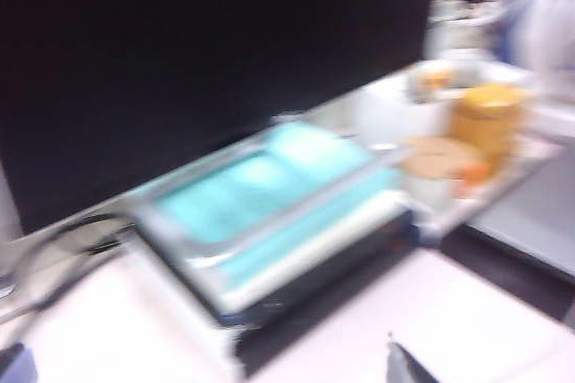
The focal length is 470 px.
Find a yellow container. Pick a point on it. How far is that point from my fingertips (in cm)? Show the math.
Where the fingertips would meet: pixel (205, 356), depth ≈ 9.5 cm
Yellow container: pixel (488, 113), depth ≈ 61.4 cm
Forward = object depth − fingertip depth = 61.4 − 9.5 = 51.9 cm
Right of the fingertips ≈ 31.6 cm
Down from the fingertips ≈ -10.8 cm
Distance = √(forward² + right² + down²) = √(51.9² + 31.6² + (-10.8)²) = 61.7 cm
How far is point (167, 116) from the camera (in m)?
0.38
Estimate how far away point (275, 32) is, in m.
0.41
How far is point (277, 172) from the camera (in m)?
0.55
